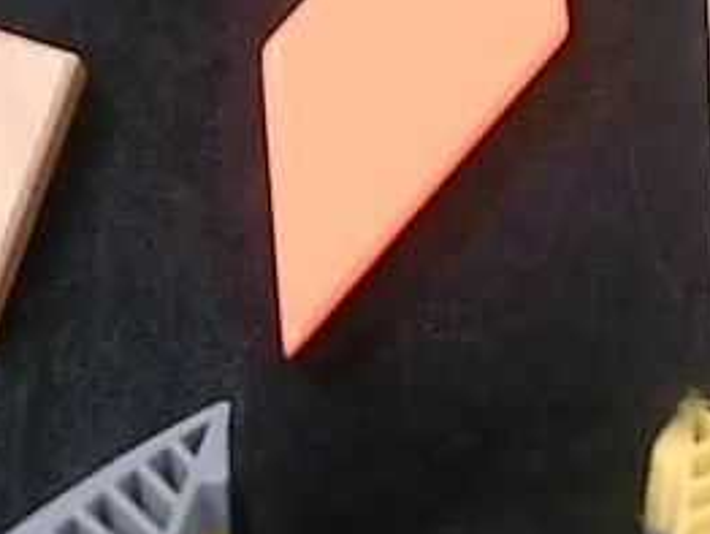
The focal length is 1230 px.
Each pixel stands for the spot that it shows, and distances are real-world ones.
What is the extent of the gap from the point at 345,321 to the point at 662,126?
42mm

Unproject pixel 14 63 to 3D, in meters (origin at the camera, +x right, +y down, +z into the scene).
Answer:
(-0.037, -0.022, 0.134)

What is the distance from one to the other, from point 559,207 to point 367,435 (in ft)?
0.110

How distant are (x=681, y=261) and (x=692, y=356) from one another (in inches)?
0.41

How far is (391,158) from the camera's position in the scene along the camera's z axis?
135 mm

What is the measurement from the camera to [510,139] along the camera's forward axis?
0.461ft

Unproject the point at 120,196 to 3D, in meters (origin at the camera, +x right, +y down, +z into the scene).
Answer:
(-0.027, -0.008, 0.140)

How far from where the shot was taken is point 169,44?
14.2 cm

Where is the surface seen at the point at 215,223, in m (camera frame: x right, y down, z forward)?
(-0.016, -0.005, 0.140)

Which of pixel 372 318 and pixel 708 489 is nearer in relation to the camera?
pixel 708 489

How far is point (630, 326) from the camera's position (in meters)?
0.138

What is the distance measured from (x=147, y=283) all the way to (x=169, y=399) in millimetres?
13

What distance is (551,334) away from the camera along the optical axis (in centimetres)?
13.8

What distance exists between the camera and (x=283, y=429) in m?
0.137

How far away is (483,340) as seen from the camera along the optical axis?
0.138 meters

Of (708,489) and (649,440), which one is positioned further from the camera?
(649,440)

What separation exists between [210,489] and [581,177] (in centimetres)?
5.7

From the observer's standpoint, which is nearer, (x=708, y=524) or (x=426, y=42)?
(x=708, y=524)

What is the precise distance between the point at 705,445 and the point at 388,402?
0.034 metres

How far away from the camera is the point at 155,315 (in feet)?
0.454

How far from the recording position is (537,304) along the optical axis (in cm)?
13.9
